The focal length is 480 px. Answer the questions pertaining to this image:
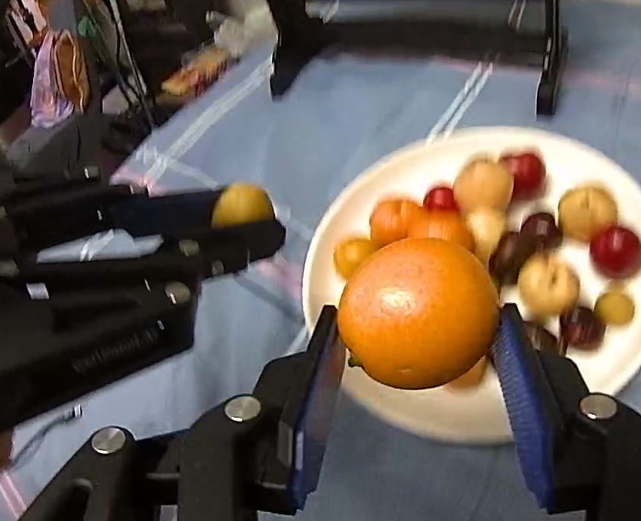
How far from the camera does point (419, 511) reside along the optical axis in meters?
0.251

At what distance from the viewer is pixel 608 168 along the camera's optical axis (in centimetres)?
30.5

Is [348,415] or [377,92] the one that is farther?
[377,92]

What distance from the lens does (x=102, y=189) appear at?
17.7 centimetres

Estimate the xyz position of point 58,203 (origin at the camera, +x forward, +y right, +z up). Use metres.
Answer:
(0.160, -0.101, 0.017)

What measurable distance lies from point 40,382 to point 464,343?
10.0 centimetres

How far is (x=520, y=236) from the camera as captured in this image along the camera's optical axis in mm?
287

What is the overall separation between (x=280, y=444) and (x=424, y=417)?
207 mm

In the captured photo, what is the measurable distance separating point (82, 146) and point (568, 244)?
80.76 inches

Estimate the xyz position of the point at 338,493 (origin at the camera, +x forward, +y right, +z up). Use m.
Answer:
(0.276, 0.005, -0.148)

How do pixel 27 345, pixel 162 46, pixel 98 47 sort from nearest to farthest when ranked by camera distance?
1. pixel 27 345
2. pixel 162 46
3. pixel 98 47

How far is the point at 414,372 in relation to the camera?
4.11 inches

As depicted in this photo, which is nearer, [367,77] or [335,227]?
[335,227]

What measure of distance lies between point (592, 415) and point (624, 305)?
22.6 centimetres

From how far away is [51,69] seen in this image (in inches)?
69.89

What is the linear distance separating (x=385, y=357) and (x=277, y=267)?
29.5 cm

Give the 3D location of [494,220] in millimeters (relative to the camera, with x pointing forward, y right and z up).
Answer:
(310, 119, 27)

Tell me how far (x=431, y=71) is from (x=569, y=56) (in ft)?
0.538

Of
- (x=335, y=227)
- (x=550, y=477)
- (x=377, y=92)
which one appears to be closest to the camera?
(x=550, y=477)

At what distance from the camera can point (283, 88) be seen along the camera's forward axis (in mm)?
584

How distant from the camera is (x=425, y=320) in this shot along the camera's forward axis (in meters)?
0.101

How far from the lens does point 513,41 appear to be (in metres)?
0.435
